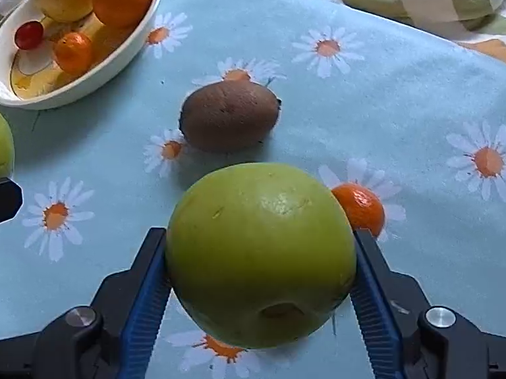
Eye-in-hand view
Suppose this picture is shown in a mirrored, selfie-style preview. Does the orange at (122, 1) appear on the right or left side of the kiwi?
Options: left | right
right
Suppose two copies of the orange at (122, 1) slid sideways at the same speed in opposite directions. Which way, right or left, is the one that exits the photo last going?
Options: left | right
right
